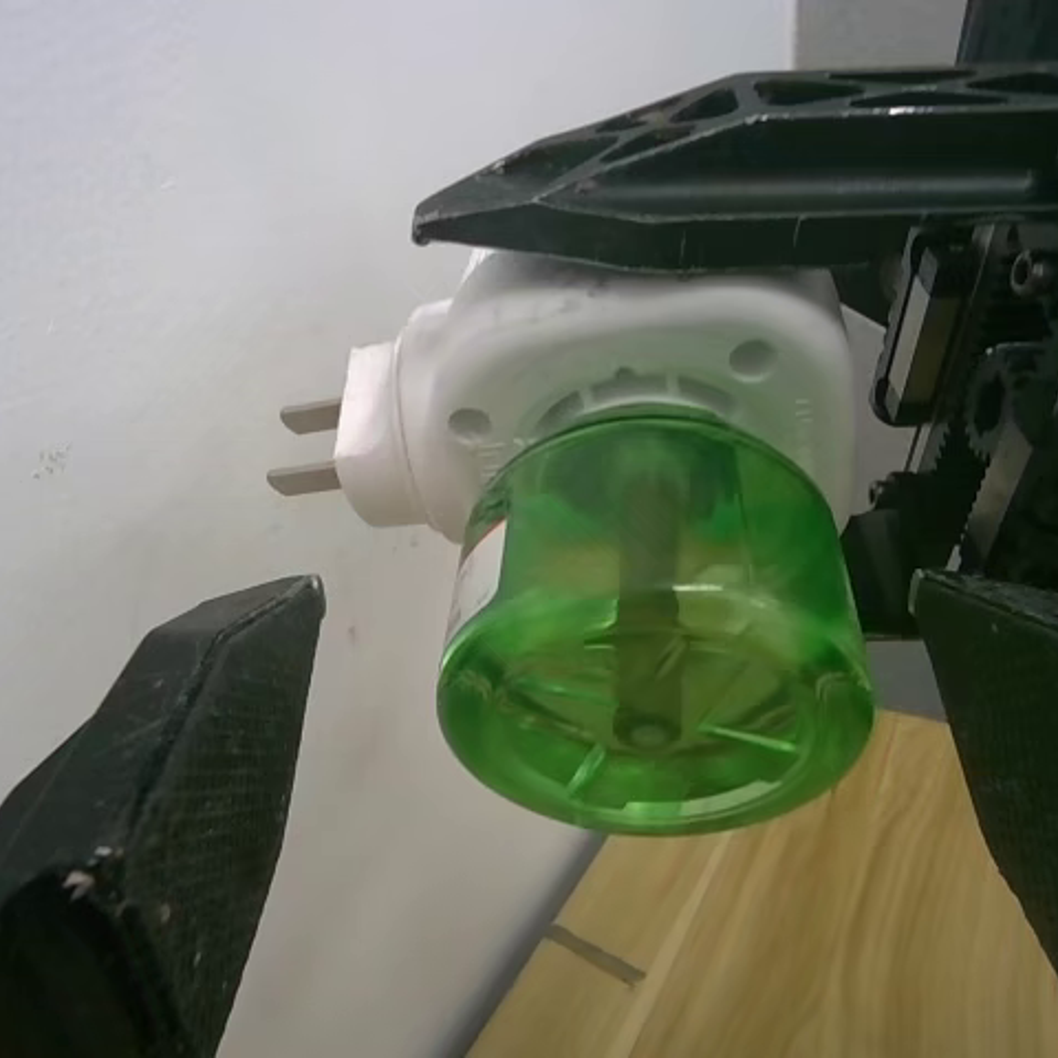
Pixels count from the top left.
> How much is the width of the bottle? No need to be exact.
From the image, the width of the bottle is estimated at 43mm.
> Tell me the distance between the camera and the white mosquito repellent heater. No need to be exact.
The camera's distance to the white mosquito repellent heater comes out to 99mm.
